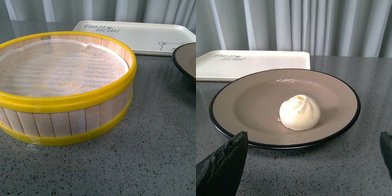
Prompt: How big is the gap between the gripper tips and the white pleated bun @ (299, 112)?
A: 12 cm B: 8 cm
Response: A

